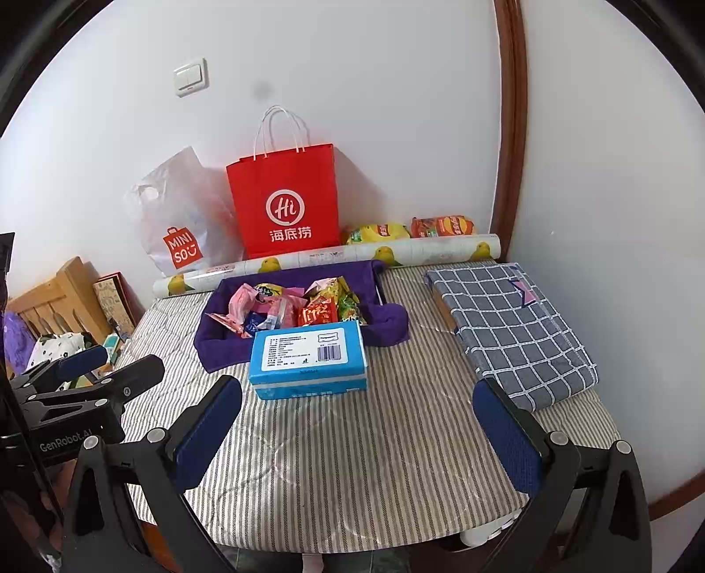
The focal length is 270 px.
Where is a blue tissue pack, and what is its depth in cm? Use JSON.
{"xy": [317, 359], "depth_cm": 34.1}
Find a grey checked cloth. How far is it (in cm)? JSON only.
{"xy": [517, 339], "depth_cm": 38.9}
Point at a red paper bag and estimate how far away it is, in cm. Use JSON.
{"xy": [285, 194], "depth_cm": 52.4}
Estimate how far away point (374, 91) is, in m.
0.489
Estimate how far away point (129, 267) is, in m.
0.673
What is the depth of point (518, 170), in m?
0.580
